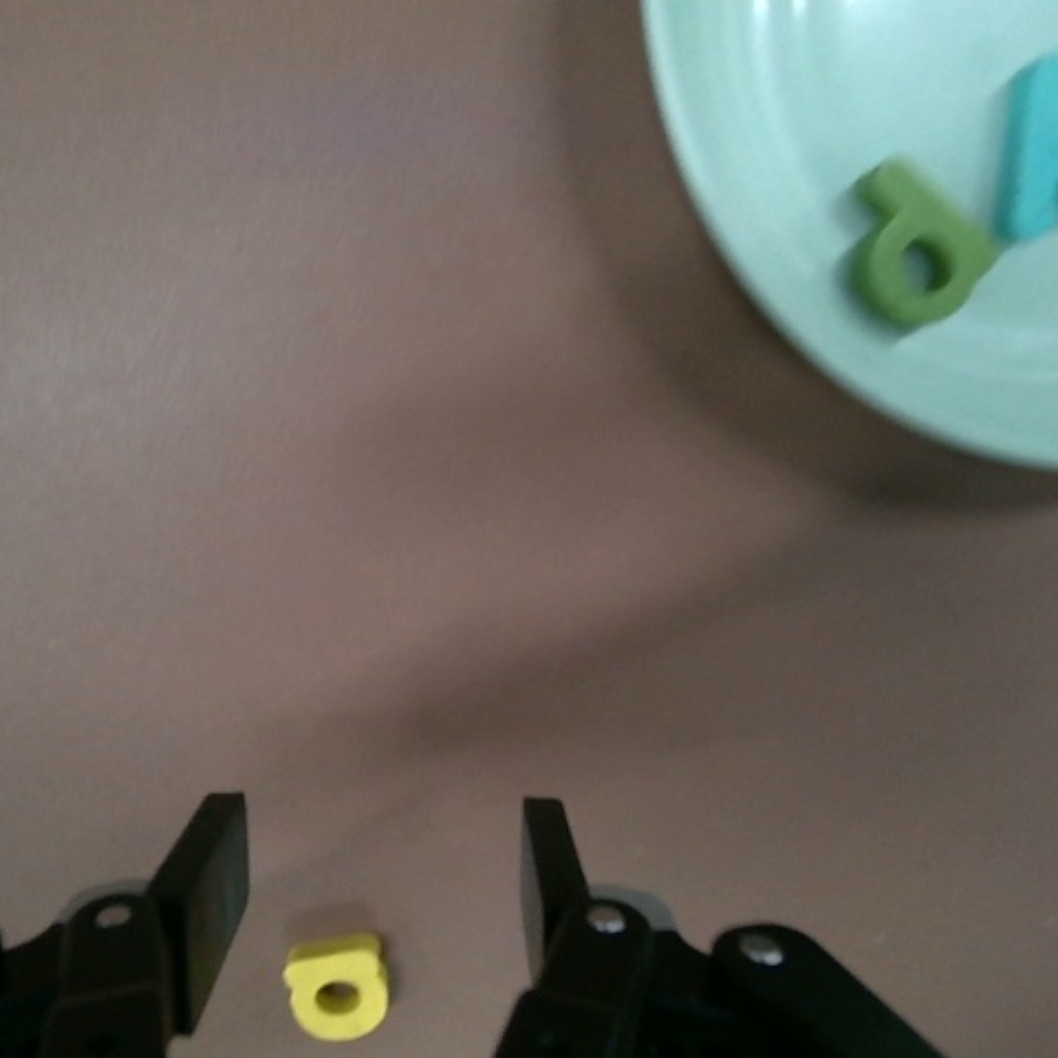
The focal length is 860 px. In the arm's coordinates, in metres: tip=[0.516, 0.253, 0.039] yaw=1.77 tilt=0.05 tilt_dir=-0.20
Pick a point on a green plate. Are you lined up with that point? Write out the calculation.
Green plate: at (770, 155)
Spot straight below the gripper: (401, 746)
Gap right in the picture ~ 0.078 m
Gap up in the picture ~ 0.132 m
Picture right, in the arm's axes = (cos(yaw), sin(yaw)) = (cos(1.77), sin(1.77)) = (-0.198, 0.980)
Picture up, in the arm's axes = (-sin(yaw), cos(yaw)) = (-0.980, -0.198)
Move = gap right * picture right + gap up * picture up = 0.078 * (-0.198, 0.980) + 0.132 * (-0.980, -0.198) = (-0.145, 0.050) m
Target = tip + move = (0.516, 0.253) + (-0.145, 0.050) = (0.371, 0.303) m
Distance to move = sqrt((-0.145)**2 + 0.050**2) = 0.153 m
Lined up (within 0.02 m)? 0.153 >= 0.02, so no
